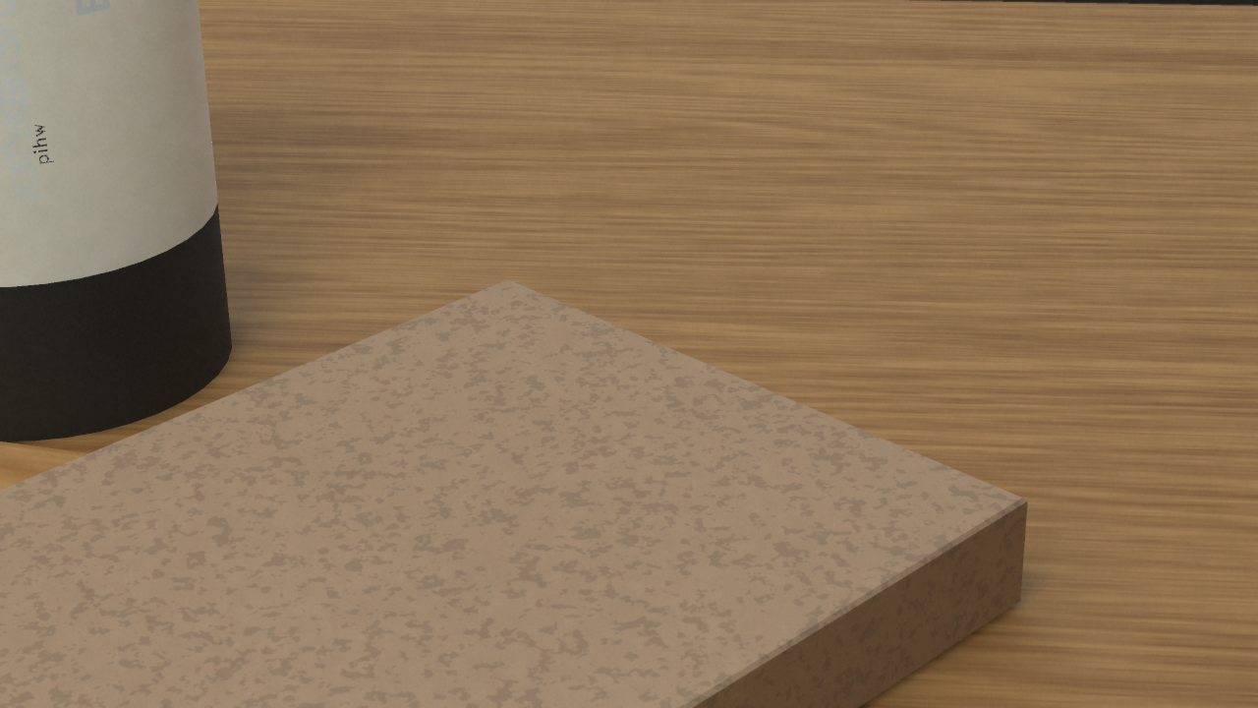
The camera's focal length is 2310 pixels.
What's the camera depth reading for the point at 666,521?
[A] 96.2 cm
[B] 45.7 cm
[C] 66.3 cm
[B] 45.7 cm
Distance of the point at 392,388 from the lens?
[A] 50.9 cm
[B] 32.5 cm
[A] 50.9 cm
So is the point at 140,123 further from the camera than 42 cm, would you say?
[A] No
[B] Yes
[B] Yes
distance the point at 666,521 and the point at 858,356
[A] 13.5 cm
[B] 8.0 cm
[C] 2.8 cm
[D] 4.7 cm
[A] 13.5 cm
